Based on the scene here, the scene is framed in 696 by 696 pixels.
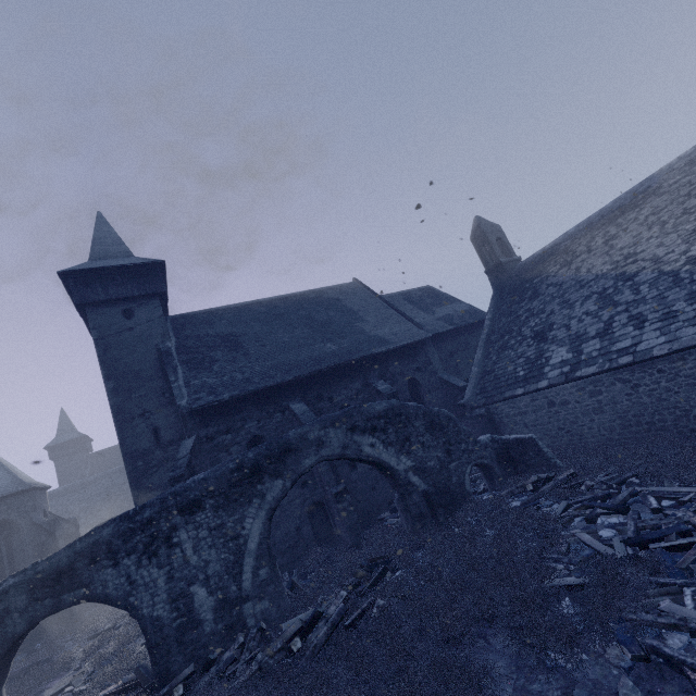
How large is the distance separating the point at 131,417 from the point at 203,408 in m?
3.75

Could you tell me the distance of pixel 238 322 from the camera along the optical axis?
1914cm

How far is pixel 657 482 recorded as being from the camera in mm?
8867

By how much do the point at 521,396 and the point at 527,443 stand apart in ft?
10.5

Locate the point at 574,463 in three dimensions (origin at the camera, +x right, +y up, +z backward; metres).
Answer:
(7.95, -4.06, -12.20)

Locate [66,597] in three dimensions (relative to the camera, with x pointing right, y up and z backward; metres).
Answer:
(-6.47, -5.74, -8.01)

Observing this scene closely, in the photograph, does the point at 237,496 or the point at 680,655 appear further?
the point at 237,496

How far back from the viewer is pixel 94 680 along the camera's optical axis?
35.5 feet

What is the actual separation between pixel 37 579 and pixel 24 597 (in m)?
0.37

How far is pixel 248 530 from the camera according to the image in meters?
9.67

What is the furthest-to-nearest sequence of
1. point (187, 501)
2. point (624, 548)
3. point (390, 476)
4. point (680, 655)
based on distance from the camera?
point (390, 476)
point (187, 501)
point (624, 548)
point (680, 655)

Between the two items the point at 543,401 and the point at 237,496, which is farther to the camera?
the point at 543,401

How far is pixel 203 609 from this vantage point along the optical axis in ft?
28.7

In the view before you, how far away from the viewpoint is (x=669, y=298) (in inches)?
435

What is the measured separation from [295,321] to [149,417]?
338 inches

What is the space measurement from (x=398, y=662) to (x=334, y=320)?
15992 mm

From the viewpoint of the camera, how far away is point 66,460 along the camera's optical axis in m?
43.1

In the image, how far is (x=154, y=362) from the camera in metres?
16.2

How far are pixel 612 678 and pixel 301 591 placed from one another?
8059 millimetres

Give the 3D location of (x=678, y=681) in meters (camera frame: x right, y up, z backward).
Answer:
(4.08, -4.12, -4.30)

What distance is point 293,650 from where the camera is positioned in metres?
7.35

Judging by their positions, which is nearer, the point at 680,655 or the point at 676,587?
the point at 680,655

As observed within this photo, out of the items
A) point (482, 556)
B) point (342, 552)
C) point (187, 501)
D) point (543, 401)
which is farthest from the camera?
point (543, 401)
